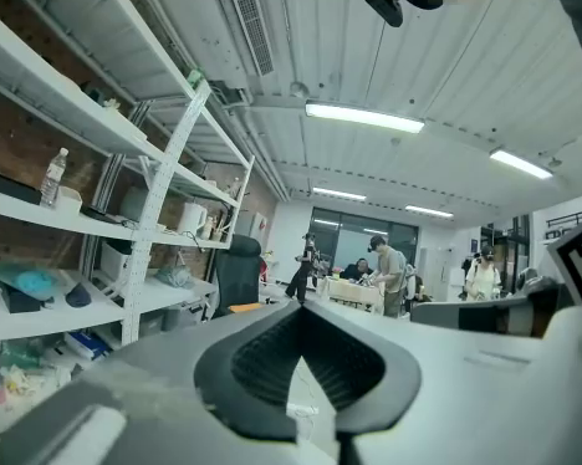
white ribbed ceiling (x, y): column 452, row 96
